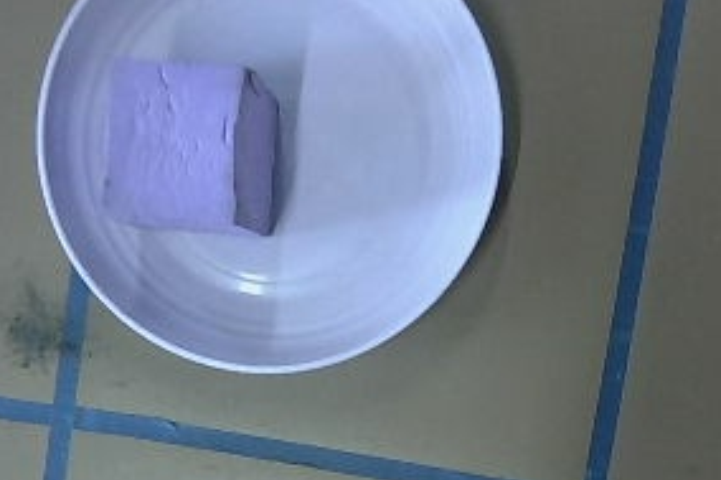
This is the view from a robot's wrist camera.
Suppose a half-photo thumbnail must exclude the purple block at pixel (x=189, y=123). Which half, right or left, should it show?
right
For the purple block at pixel (x=189, y=123) to be kept by the crop, which half of the frame should be trimmed off, right or left?
right
